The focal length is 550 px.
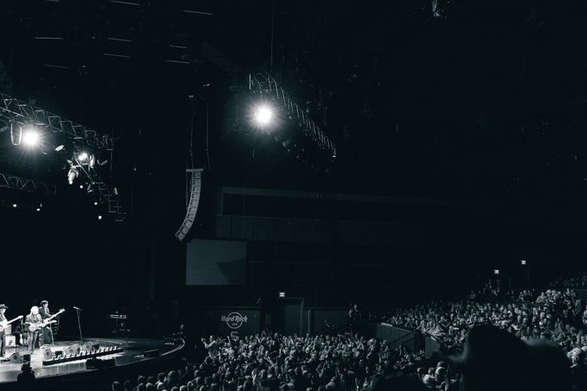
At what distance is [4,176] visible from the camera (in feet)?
53.2

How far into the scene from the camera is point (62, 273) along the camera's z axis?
64.6 feet

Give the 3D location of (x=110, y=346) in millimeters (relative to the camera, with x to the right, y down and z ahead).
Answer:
(-5489, 4536, 16269)

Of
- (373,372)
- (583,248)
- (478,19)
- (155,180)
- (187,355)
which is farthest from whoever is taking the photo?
(583,248)

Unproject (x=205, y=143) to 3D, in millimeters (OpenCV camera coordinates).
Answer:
(-3542, -2072, 21994)

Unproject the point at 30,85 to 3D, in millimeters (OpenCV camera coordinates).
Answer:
(-6397, -2659, 13358)

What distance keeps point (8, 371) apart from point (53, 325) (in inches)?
229

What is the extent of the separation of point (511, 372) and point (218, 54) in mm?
12217

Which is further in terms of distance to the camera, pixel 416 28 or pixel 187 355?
pixel 187 355

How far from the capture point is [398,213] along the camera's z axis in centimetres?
2604

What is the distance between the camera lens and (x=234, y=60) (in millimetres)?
13637

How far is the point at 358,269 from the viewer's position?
2508 centimetres

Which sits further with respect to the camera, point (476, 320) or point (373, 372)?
point (476, 320)

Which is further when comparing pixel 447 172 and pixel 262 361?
pixel 447 172

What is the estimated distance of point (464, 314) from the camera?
19421mm

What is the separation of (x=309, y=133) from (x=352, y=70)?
1.94m

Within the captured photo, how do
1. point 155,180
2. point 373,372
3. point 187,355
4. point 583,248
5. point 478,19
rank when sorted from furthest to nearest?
point 583,248, point 155,180, point 187,355, point 478,19, point 373,372

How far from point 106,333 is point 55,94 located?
9.24 meters

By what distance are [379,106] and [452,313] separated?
8884mm

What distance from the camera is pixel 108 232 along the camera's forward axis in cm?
2066

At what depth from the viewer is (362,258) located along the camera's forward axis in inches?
993

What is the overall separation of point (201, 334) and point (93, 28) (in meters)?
14.4

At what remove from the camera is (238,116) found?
18099mm
